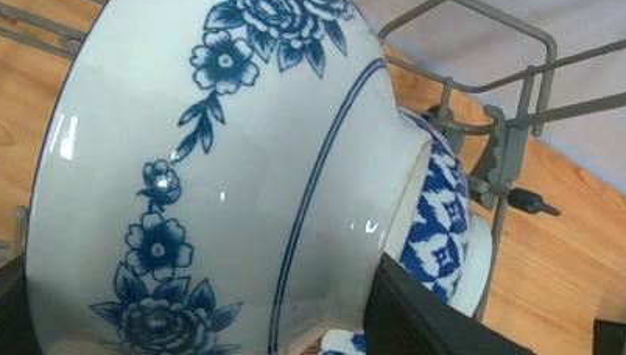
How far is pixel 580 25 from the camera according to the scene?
0.320m

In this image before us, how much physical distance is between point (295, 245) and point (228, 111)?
0.027 m

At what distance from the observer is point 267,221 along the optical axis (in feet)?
0.385

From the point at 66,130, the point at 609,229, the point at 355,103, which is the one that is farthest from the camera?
the point at 609,229

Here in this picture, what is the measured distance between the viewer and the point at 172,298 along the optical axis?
0.114 meters

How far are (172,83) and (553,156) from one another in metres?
0.369

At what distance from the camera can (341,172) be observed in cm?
12.7

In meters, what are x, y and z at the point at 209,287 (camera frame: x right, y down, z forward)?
(-0.018, 0.019, 0.116)

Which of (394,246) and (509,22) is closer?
(394,246)

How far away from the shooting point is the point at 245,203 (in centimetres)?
11.5

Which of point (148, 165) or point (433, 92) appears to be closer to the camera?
point (148, 165)

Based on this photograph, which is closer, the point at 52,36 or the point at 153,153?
the point at 153,153

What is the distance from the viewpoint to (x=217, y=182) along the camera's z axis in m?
0.112

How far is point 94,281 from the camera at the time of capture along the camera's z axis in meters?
0.110

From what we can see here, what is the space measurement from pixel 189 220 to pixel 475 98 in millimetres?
320

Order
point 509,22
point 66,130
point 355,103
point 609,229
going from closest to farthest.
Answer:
1. point 66,130
2. point 355,103
3. point 509,22
4. point 609,229

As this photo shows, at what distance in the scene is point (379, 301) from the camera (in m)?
0.127

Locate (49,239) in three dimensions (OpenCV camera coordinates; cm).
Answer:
(-4.4, 1.0, 10.9)

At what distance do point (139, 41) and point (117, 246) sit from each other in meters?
0.035

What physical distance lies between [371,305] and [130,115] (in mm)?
59

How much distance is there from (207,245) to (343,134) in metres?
0.034

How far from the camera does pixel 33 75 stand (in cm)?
31.3

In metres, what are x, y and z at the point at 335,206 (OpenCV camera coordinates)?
(0.004, 0.005, 0.126)
